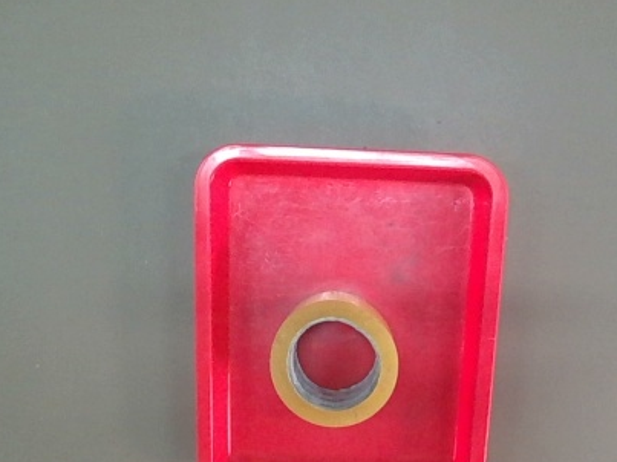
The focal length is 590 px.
If the red tray at column 394, row 236 were set centered on the tape, would some of the tape still show around it when seen from above? -> no
True or false: the tape is not smaller than the red tray at column 394, row 236 in real life? -> false
